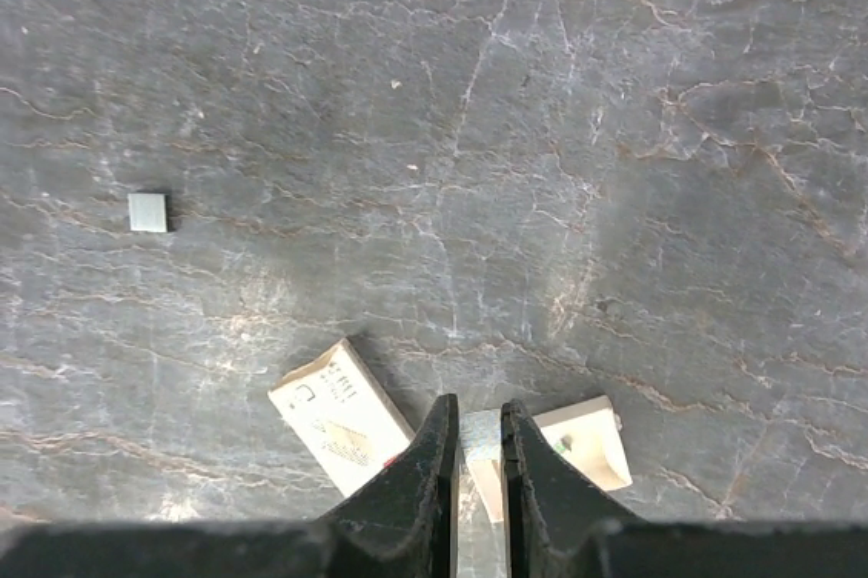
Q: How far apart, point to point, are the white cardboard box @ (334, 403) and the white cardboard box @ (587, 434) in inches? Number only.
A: 3.4
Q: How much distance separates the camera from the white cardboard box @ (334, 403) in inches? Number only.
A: 7.8
